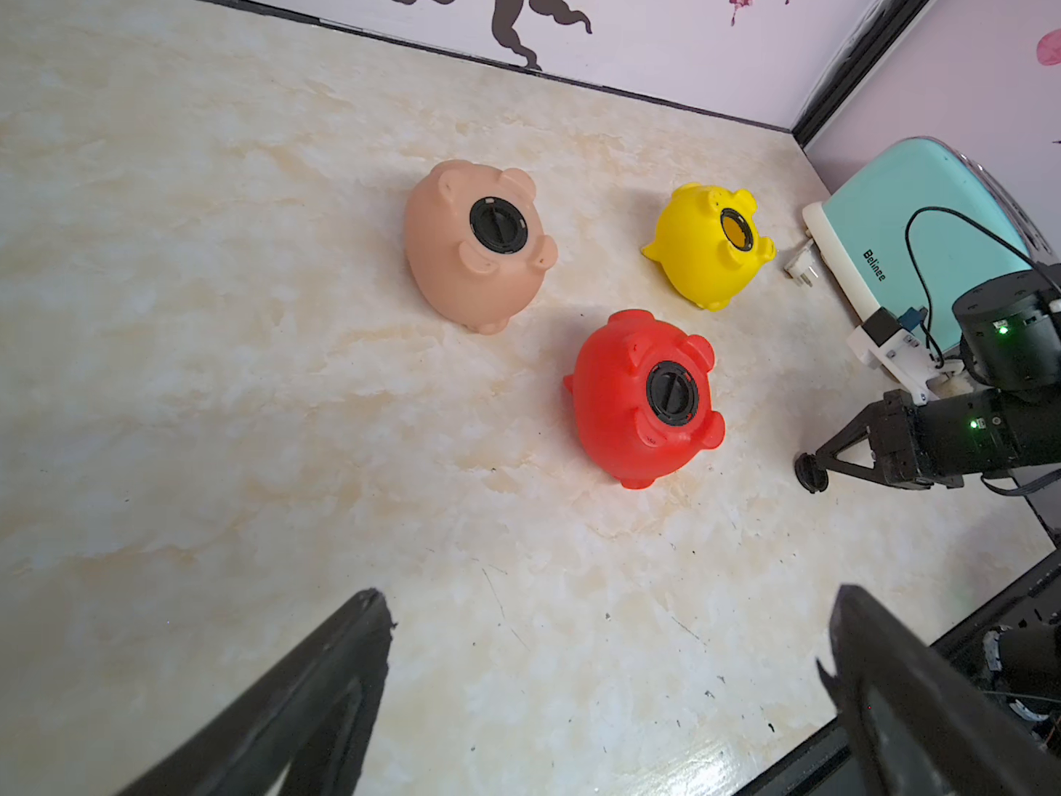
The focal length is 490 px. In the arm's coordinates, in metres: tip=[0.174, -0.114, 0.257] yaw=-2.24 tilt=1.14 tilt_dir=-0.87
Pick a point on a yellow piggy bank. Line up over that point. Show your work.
Yellow piggy bank: at (708, 246)
Going straight down, the gripper lands at: (436, 685)
Gap right in the picture ≈ 0.177 m
Gap up in the picture ≈ 0.326 m
Picture right, in the arm's axes = (cos(yaw), sin(yaw)) = (cos(-2.24), sin(-2.24)) = (-0.620, -0.784)
Picture up, in the arm's axes = (-sin(yaw), cos(yaw)) = (0.784, -0.620)
Move = gap right · picture right + gap up · picture up = 0.177 · (-0.620, -0.784) + 0.326 · (0.784, -0.620) = (0.146, -0.341) m
New position = tip + move = (0.174, -0.114) + (0.146, -0.341) = (0.320, -0.455) m
Length of the move = √(0.146² + (-0.341)²) = 0.371 m
Already lined up (within 0.02 m)? 0.371 ≥ 0.02, so no
